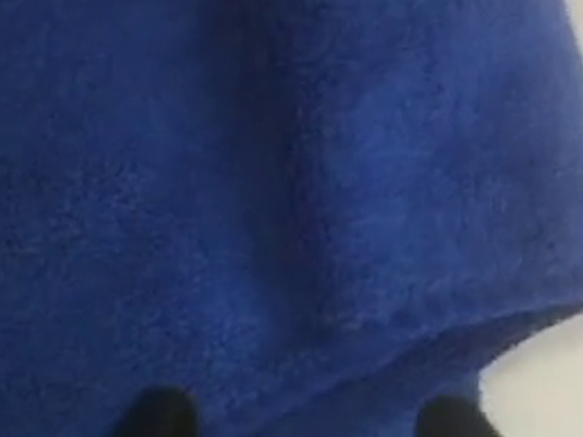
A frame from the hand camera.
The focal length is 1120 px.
the point at (x=44, y=284) distance from viewpoint:
150 mm
the point at (x=223, y=417) distance from viewpoint:
155 mm
the point at (x=69, y=401) distance from viewpoint:
150 mm
the point at (x=257, y=14) distance from viewpoint:
157 mm
the point at (x=543, y=318) distance from viewpoint:
170 mm
the point at (x=125, y=148) distance from viewpoint:
152 mm
the point at (x=82, y=7) depth (from camera):
151 mm
line length the point at (x=82, y=7) to the point at (x=44, y=284):
38 mm
